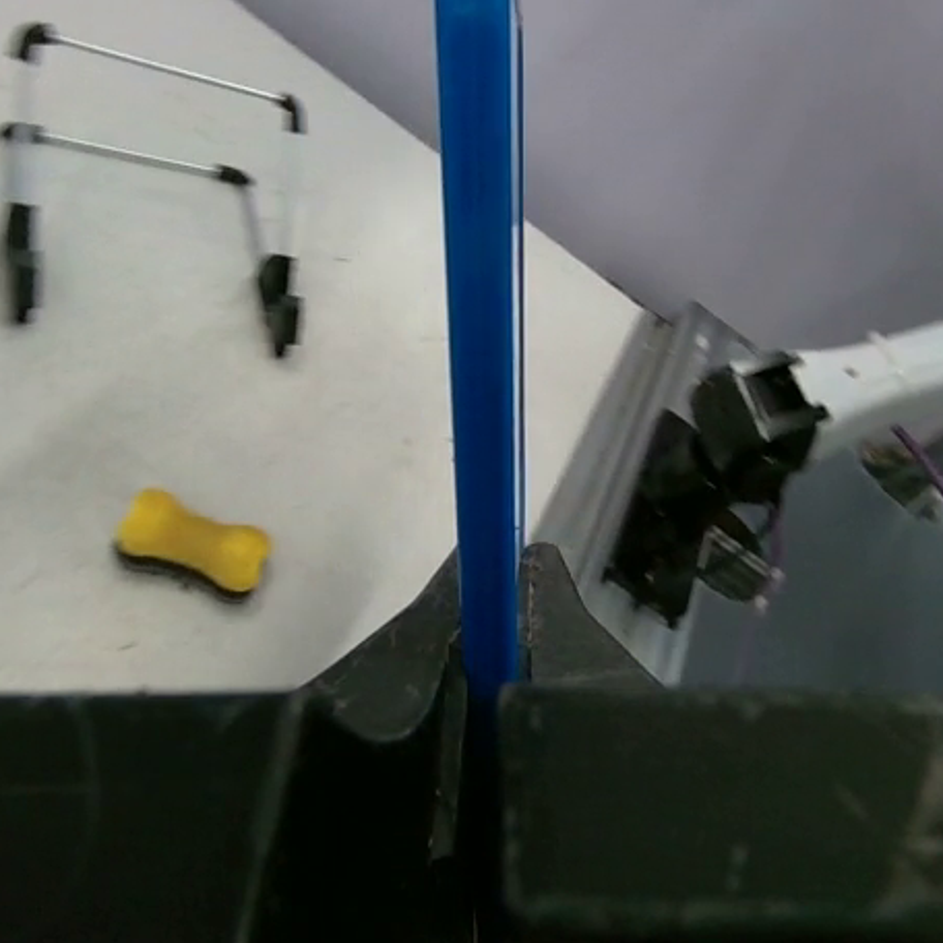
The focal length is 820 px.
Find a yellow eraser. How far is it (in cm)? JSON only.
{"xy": [164, 536], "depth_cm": 40.3}
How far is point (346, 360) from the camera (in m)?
0.560
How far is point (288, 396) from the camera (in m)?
0.517
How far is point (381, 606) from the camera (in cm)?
46.7
